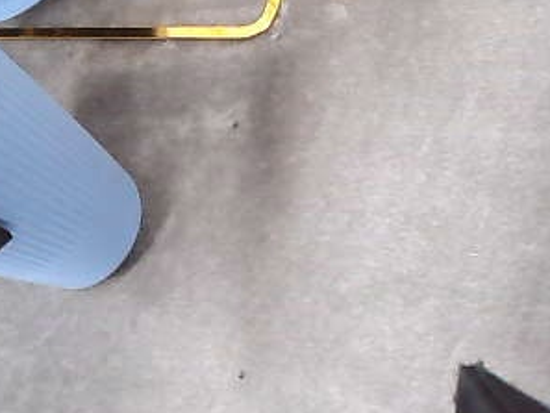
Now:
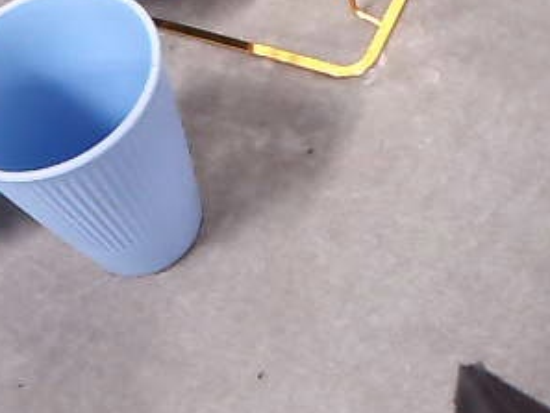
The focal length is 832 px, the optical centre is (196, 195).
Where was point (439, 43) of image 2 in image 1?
out of view
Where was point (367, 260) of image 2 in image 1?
[319, 224]
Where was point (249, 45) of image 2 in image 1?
[147, 30]
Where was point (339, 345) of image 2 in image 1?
[313, 322]
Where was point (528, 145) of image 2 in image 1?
[453, 57]
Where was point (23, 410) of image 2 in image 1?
out of view
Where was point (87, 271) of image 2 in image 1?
[45, 312]
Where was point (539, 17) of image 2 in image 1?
out of view
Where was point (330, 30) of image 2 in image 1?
out of view
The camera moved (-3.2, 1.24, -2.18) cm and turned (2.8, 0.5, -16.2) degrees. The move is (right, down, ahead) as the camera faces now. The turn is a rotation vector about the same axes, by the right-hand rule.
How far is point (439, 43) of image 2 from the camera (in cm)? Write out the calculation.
Match in image 1: out of view, so can't triangulate
Estimated depth ≈ 37.8 cm
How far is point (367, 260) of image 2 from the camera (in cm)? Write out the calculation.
Match in image 1: (319, 224)
Lens distortion: small
With the camera's turn undone = (319, 224) rotated by (-2.8, -0.5, 16.2) degrees = (293, 296)
Parallax in x = 293 - 367 = -74 px
Pixels from centre = 293 - 196 = 97 px
Depth = (focal length × move right - pixels from centre × move ahead) / parallax = (832 × (-3.2) - 97 × (-2.18)) / (-74) = (-2662.4 - (-211.46)) / (-74) = -2450.94 / (-74) = 33.1 cm
